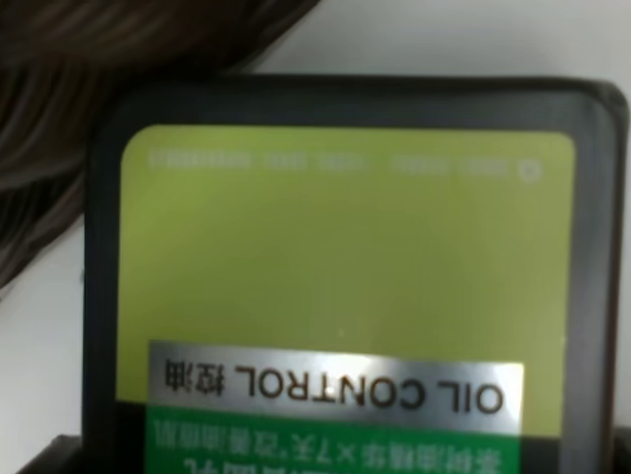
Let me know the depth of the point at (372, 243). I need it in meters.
0.092
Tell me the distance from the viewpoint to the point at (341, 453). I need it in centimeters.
9.3
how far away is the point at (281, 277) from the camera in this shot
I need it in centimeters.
9.4
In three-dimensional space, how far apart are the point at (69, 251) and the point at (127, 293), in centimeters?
4.5
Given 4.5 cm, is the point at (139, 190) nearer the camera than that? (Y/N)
N.
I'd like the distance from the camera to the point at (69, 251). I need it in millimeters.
139
